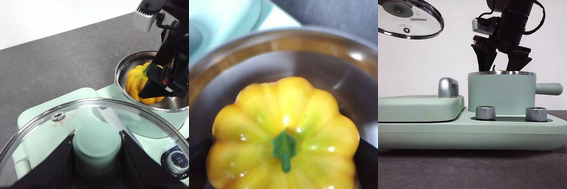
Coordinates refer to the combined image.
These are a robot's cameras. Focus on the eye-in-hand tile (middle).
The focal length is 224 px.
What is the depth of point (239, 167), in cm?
8.9
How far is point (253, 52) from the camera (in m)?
0.117
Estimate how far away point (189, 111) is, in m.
0.123
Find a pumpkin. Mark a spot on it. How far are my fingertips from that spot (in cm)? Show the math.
Where the fingertips would meet: at (283, 145), depth ≈ 12.3 cm
Pumpkin: at (285, 144), depth ≈ 8.7 cm
Forward = object depth − fingertip depth = 8.7 − 12.3 = -3.6 cm
Right of the fingertips ≈ 0.0 cm
Down from the fingertips ≈ -0.9 cm
Total distance = √(forward² + right² + down²) = √((-3.6)² + 0.0² + (-0.9)²) = 3.7 cm
